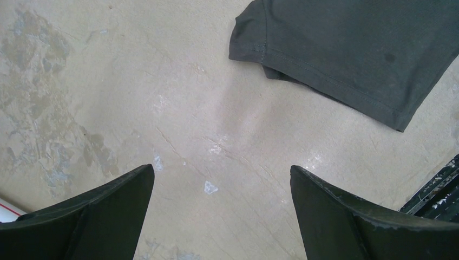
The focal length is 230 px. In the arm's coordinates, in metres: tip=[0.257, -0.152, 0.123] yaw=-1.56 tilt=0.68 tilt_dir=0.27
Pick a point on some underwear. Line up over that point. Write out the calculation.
Underwear: pixel (347, 49)
Where the gripper would land: (246, 134)
Error right in the picture: about 0.095 m
Error up in the picture: about 0.088 m
Picture right, in the arm's axes = (cos(yaw), sin(yaw)) = (cos(-1.56), sin(-1.56)) = (0.011, -1.000)
Picture up, in the arm's axes = (-sin(yaw), cos(yaw)) = (1.000, 0.011)
Move = error right * picture right + error up * picture up = 0.095 * (0.011, -1.000) + 0.088 * (1.000, 0.011) = (0.089, -0.094) m
New position = tip + move = (0.257, -0.152) + (0.089, -0.094) = (0.346, -0.246) m
Length of the move = sqrt(0.089^2 + (-0.094)^2) = 0.129 m
Lined up already (within 0.02 m)? 0.129 >= 0.02, so no
